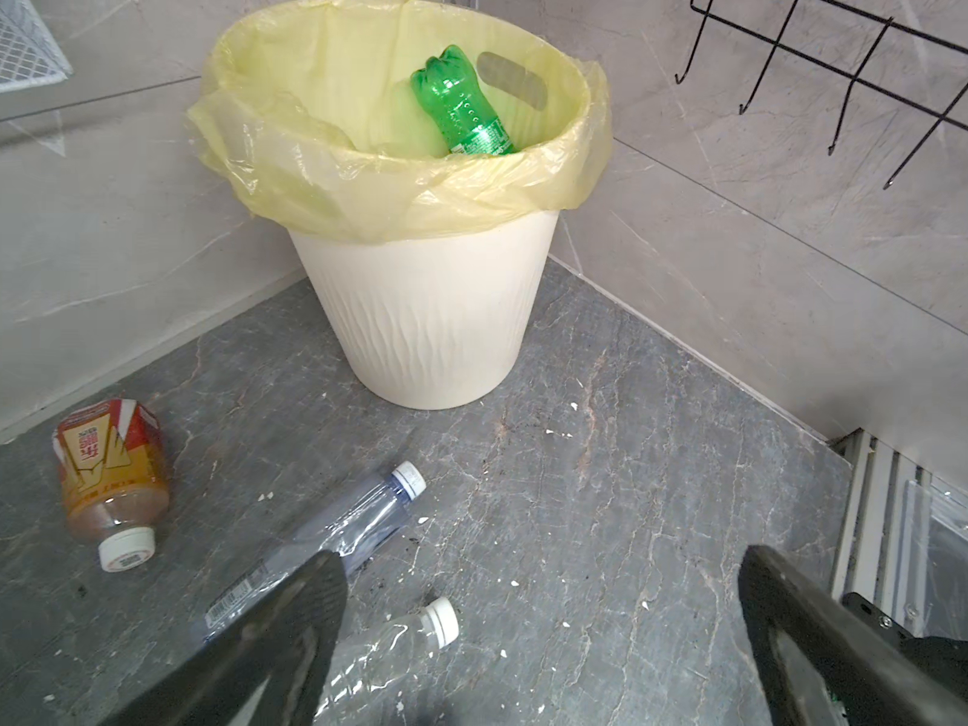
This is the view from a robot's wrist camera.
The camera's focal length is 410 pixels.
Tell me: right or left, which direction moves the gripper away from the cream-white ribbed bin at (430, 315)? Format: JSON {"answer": "right"}
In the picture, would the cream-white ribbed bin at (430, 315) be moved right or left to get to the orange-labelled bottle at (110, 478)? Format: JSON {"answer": "left"}
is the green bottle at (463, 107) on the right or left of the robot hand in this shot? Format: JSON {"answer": "left"}
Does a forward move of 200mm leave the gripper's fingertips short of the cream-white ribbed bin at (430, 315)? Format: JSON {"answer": true}
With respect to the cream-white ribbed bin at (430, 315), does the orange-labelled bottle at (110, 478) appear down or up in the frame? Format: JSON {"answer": "down"}
